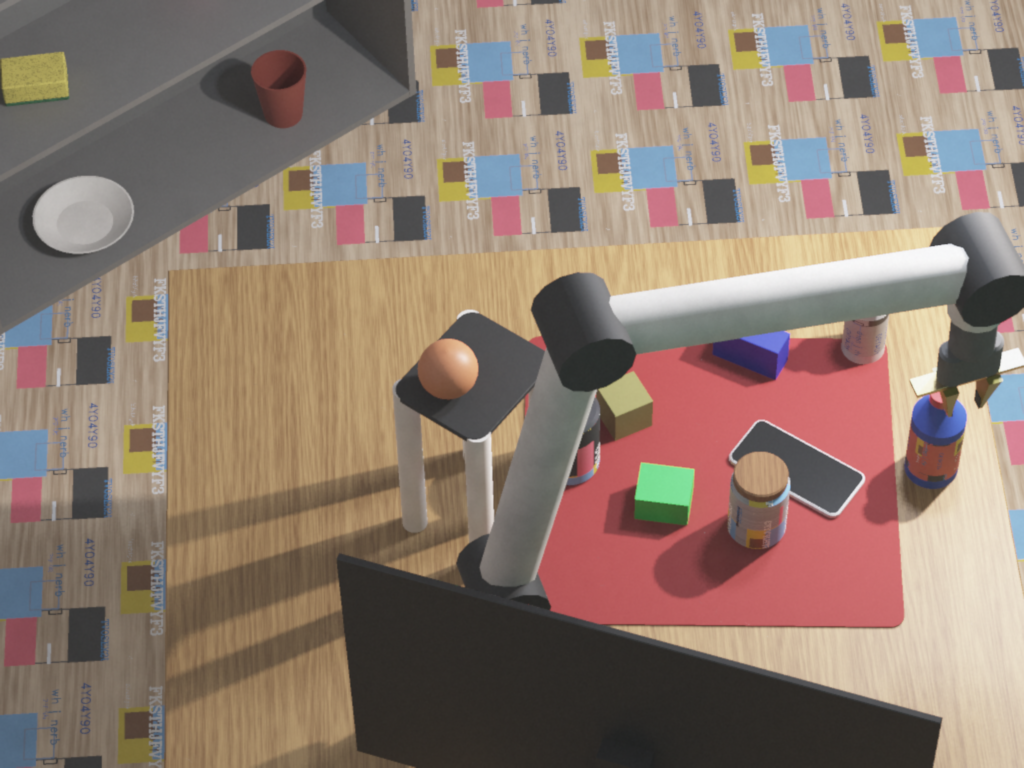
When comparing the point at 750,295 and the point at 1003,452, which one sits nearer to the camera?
the point at 750,295

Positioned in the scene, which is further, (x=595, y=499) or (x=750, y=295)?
(x=595, y=499)

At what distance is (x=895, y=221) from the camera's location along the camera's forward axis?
4.803 meters

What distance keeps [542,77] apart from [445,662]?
2001 millimetres

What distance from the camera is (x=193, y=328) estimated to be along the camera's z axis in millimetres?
3845

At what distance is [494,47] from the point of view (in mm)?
5034

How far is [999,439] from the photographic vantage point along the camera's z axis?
4.552 metres

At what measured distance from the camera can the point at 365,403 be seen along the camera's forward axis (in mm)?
3772

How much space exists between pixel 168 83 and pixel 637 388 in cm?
116.0

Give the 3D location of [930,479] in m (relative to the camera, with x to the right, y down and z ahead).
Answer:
(0.497, 0.113, 3.669)

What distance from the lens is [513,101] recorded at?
4.963 meters

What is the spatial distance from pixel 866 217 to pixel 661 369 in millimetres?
1106

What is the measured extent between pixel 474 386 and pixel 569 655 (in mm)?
480

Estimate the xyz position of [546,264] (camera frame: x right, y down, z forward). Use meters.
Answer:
(0.043, -0.151, 3.898)

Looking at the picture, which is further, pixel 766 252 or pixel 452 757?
pixel 766 252

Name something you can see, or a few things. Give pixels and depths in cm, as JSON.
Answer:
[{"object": "jar", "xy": [758, 500], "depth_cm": 355.2}, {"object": "ball", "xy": [447, 369], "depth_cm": 339.0}]

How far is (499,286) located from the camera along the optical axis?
3.878 metres

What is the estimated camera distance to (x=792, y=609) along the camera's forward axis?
11.755 ft
